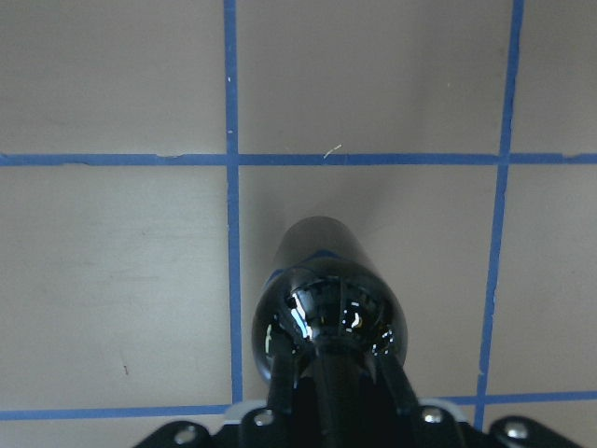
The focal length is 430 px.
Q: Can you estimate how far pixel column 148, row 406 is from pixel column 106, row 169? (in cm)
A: 22.5 cm.
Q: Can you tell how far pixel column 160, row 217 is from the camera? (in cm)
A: 37.8 cm.
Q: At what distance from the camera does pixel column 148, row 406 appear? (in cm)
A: 41.0 cm.
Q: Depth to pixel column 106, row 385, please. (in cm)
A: 40.4 cm.
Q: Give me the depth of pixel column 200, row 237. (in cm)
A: 38.3 cm.
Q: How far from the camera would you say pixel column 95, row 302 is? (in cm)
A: 38.9 cm.
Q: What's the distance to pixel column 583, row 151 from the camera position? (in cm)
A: 38.8 cm.
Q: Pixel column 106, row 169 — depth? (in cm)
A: 36.8 cm.
